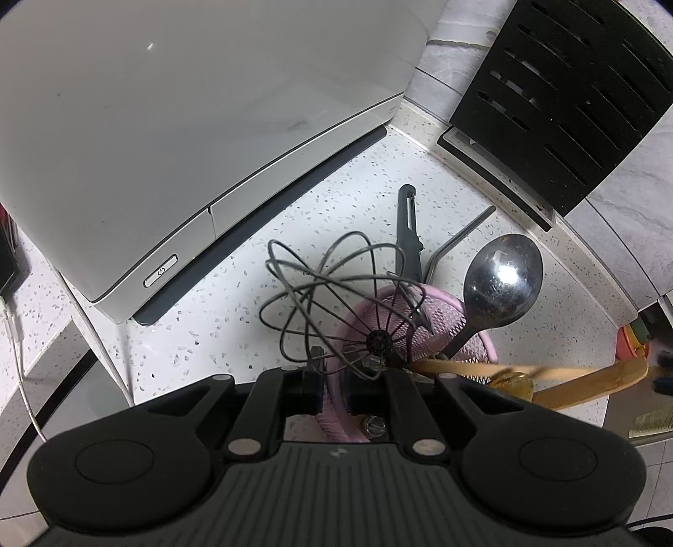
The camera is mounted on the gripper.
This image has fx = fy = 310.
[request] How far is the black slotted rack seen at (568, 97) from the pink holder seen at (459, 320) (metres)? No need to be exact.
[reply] Roughly 0.23 metres.
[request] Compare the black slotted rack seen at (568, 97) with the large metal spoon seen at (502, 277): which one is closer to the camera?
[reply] The large metal spoon is closest.
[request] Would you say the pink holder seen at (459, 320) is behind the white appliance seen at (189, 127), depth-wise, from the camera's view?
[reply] yes
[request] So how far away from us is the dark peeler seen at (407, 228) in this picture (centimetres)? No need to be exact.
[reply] Roughly 29 centimetres from the viewpoint.
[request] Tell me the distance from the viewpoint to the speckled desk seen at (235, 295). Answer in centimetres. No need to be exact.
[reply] The depth is 23 centimetres.
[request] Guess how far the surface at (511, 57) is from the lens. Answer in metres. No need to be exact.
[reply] It's roughly 0.20 metres from the lens.
